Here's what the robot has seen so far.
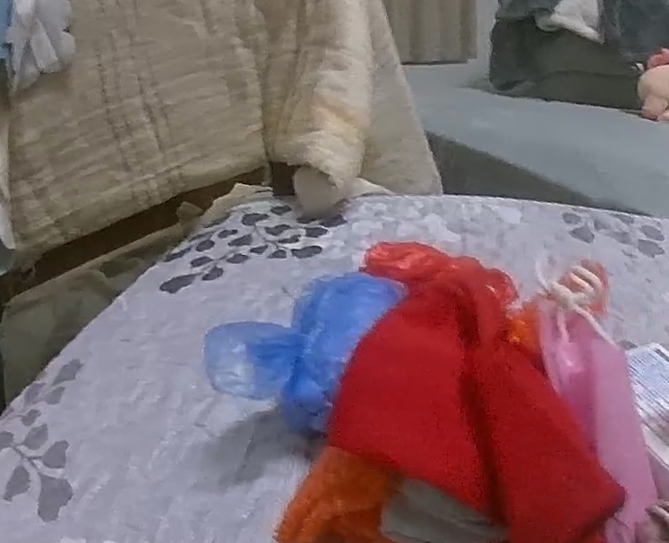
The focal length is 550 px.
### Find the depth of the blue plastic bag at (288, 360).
22.0 cm.

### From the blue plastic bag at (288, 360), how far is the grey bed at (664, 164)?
72.2 cm.

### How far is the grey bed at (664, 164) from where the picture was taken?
70.5 cm.

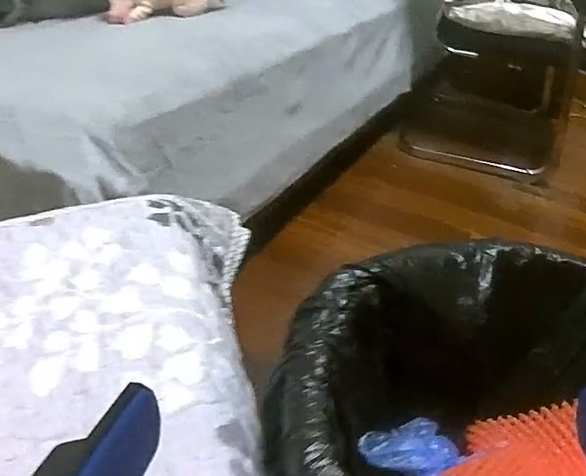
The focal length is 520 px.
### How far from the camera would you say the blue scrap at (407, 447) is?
32.3 cm.

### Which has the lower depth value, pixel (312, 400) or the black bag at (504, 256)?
Pixel (312, 400).

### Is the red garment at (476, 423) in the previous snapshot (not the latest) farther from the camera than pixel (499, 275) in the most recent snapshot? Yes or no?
No.

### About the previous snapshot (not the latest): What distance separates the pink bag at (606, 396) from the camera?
15.2 cm.

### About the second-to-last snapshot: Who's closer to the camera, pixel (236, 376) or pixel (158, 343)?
Pixel (236, 376).

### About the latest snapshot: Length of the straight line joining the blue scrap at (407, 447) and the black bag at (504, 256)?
16.5 cm.

